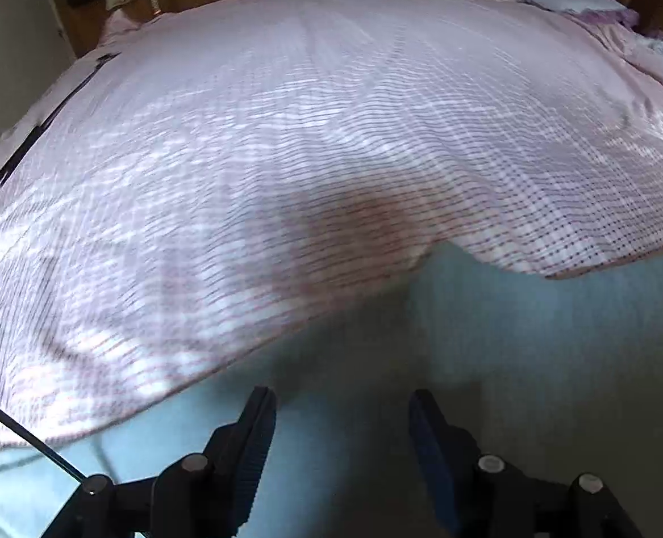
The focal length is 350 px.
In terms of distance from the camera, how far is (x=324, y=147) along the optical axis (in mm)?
251

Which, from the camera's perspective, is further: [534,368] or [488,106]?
[488,106]

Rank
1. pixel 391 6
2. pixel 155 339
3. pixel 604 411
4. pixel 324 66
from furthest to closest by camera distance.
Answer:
1. pixel 391 6
2. pixel 324 66
3. pixel 155 339
4. pixel 604 411

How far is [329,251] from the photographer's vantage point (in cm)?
18.9

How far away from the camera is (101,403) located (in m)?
0.14

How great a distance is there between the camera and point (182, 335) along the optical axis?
6.45 inches

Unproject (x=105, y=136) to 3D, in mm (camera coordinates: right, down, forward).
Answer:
(-264, -163, 327)

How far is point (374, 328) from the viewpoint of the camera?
15.8 cm

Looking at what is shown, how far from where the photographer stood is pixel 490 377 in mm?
138

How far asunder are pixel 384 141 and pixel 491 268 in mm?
132

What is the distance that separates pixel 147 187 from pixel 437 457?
27.3 cm

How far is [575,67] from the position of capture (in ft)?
1.27

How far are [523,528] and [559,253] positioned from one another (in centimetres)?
17.7

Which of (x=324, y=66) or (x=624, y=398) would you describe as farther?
(x=324, y=66)

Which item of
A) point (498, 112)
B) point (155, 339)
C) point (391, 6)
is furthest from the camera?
point (391, 6)

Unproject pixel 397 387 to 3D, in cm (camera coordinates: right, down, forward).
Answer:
(2.8, 5.0, 14.0)

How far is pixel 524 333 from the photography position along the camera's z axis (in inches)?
5.83

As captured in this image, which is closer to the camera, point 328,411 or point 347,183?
point 328,411

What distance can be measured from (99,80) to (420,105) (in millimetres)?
674

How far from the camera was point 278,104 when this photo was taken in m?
0.31

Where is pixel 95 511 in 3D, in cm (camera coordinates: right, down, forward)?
(-5.3, 5.1, 4.9)

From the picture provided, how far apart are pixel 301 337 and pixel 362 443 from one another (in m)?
0.06

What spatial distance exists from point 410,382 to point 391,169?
14.5 centimetres
